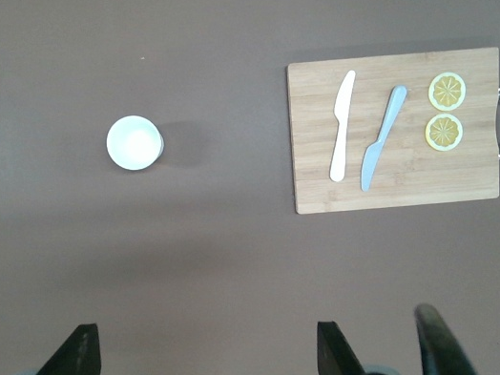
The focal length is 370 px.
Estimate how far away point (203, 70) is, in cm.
58.7
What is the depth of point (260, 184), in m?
0.605
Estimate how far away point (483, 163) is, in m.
0.591
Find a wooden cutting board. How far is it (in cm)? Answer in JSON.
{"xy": [413, 175], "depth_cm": 59.2}
